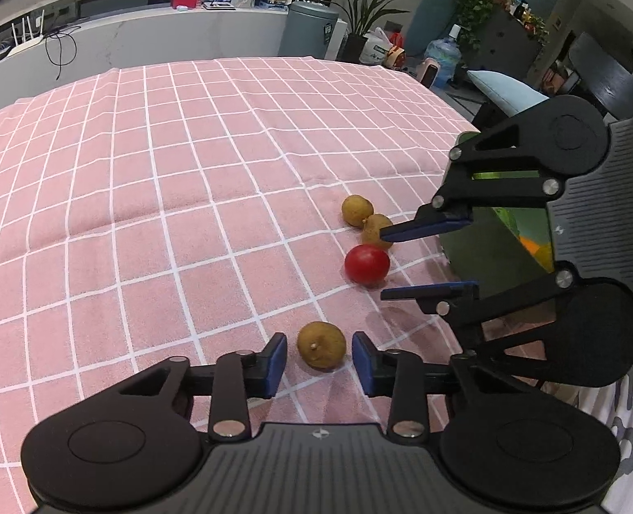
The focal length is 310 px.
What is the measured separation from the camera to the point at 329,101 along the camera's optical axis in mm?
367

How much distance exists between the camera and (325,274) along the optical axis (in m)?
0.204

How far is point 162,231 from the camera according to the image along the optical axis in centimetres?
19.1

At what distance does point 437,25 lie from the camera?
1823mm

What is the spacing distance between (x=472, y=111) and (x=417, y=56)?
27.37 inches

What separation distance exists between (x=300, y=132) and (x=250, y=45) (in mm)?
1422

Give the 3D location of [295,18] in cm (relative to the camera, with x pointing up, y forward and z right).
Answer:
(113.5, 112.8, -10.4)

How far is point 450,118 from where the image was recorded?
1.556 feet

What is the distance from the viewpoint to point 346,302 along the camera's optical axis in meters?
0.196

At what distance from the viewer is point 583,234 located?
8.5cm

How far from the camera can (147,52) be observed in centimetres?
104.2

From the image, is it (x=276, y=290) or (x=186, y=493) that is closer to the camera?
(x=186, y=493)

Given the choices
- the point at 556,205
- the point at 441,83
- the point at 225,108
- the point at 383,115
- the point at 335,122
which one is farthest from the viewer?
the point at 441,83

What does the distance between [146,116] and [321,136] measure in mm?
192

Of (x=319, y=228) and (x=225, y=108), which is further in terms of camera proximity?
(x=225, y=108)

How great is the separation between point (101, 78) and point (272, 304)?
426 millimetres

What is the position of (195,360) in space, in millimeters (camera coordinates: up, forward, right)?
(-55, 150, -65)

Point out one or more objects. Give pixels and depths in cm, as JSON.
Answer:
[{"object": "sage-green bowl", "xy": [482, 255], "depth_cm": 19.2}, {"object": "glossy red tomato", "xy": [367, 264], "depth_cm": 19.4}, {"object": "pink cloth", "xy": [195, 189], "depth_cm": 21.9}]
